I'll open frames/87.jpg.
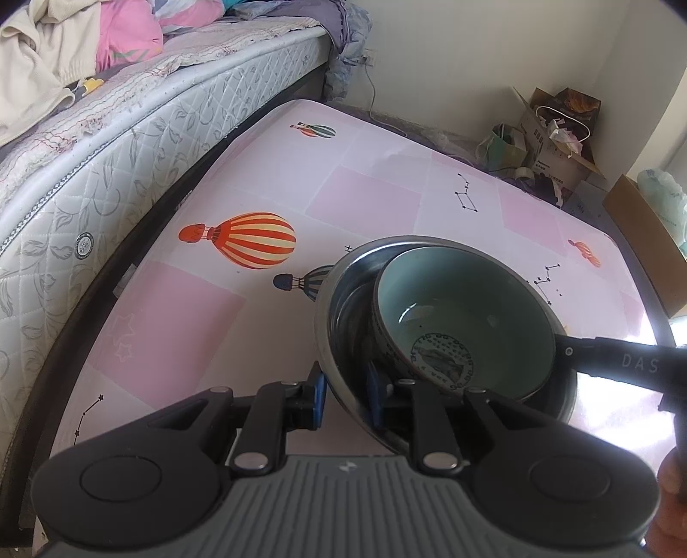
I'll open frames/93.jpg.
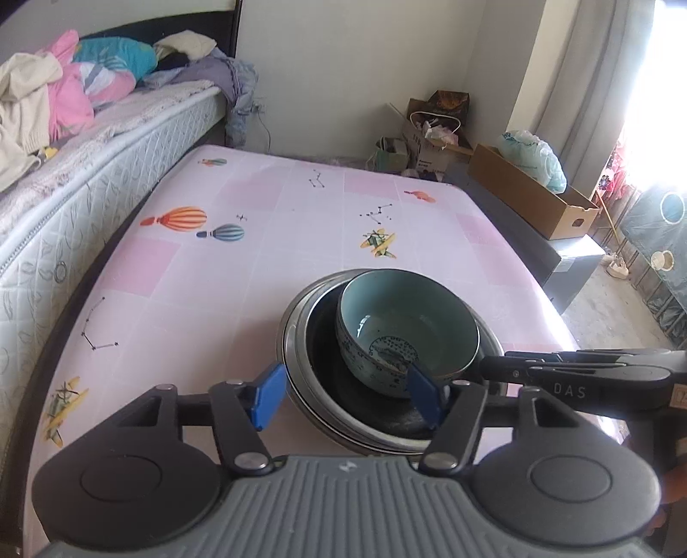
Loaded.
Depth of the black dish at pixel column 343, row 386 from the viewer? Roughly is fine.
Around 223 mm.
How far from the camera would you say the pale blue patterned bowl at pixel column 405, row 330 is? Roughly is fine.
Around 283 mm.
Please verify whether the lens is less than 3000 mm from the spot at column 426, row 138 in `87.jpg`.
Yes.
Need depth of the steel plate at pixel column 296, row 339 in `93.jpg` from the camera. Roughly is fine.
Around 226 mm.
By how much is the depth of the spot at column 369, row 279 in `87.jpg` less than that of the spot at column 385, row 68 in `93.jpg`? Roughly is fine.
1290 mm.
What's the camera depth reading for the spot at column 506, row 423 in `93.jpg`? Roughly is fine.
Around 84 mm.
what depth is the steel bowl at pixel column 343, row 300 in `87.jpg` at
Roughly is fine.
Around 173 mm.
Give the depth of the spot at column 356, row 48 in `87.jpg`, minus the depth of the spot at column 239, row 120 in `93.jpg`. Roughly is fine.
-429 mm.
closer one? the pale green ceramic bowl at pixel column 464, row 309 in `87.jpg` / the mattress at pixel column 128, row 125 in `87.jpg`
The pale green ceramic bowl.
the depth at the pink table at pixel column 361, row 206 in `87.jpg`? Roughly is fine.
Around 304 mm.
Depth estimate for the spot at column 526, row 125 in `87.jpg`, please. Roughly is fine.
Around 1249 mm.
